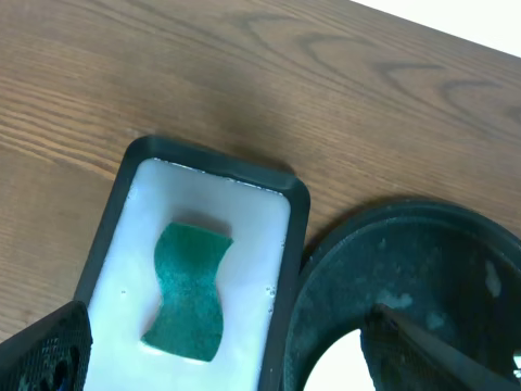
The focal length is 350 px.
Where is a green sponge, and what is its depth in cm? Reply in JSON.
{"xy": [185, 332], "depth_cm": 30.5}
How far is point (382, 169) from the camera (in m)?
0.420
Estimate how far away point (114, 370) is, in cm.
31.3
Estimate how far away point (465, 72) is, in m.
0.487
